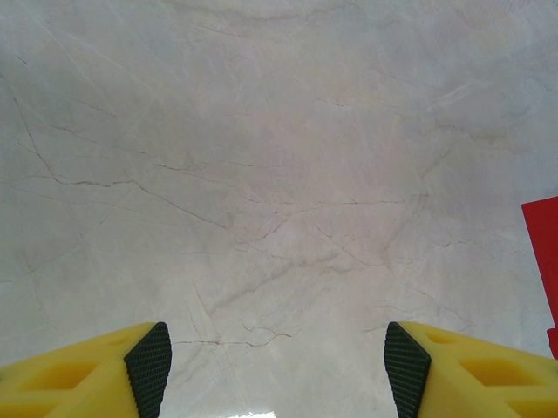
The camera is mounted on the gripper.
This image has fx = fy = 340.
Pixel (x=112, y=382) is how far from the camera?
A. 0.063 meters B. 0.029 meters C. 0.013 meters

A

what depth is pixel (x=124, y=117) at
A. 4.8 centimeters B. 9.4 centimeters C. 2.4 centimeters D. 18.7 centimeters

D

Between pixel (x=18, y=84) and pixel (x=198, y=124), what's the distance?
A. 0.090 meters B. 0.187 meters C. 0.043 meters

A

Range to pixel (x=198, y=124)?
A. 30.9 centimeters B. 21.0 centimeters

B

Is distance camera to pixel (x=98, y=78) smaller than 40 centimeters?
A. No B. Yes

B

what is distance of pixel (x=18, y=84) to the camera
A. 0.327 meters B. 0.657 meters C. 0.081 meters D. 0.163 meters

D

